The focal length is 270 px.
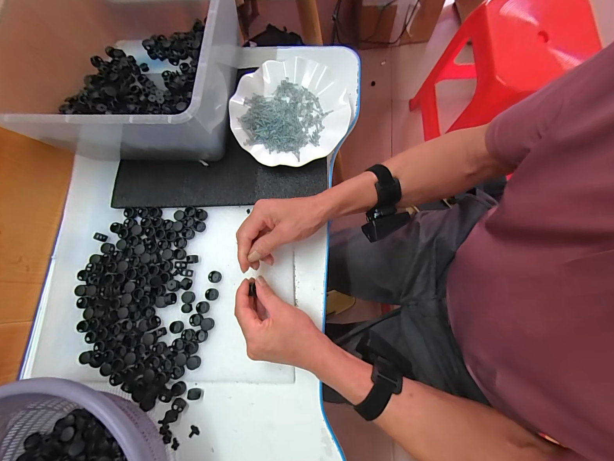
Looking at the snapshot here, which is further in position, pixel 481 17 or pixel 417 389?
pixel 481 17

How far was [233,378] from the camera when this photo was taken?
37.5cm

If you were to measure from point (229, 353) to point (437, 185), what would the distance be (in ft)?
1.229

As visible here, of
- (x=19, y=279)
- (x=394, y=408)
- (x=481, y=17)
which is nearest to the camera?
(x=394, y=408)

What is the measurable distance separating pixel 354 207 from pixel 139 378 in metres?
0.379

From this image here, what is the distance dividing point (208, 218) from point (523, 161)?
1.370ft

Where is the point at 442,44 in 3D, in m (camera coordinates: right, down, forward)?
(0.628, -0.863, 1.260)

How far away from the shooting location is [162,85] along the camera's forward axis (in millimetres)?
466

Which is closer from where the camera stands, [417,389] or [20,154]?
[417,389]

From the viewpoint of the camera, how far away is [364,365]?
331mm

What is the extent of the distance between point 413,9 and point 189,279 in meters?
1.228

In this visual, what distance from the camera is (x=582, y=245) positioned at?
21.8cm

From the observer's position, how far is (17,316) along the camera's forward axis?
40.0 centimetres

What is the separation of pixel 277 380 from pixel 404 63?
1.399 m

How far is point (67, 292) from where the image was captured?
0.410 metres

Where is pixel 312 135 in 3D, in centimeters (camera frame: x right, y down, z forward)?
(0.8, -15.0, 43.0)

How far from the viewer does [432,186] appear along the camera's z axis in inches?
15.11

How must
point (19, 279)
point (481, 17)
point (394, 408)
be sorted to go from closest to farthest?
point (394, 408)
point (19, 279)
point (481, 17)

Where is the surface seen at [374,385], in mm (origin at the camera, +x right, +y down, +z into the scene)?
(76, 175, 308)

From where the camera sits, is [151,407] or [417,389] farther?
[151,407]

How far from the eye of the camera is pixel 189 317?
0.387 m

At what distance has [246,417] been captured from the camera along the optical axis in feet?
1.210

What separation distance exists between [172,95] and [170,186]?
15.8 centimetres
